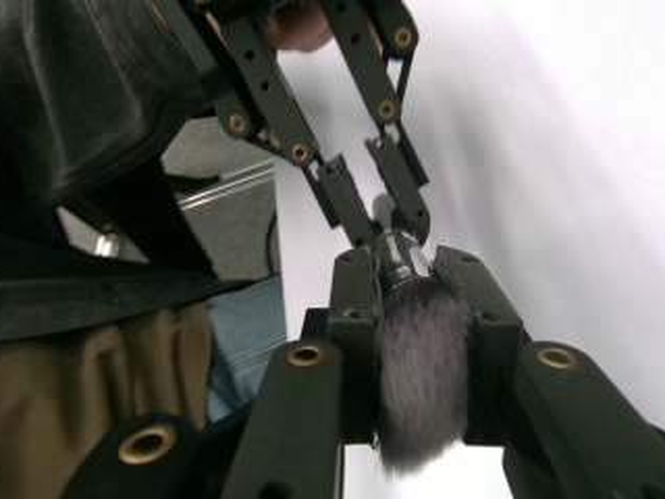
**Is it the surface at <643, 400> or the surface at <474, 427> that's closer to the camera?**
the surface at <474, 427>

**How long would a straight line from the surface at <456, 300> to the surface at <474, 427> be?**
25 mm

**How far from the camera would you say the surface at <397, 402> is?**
83 mm

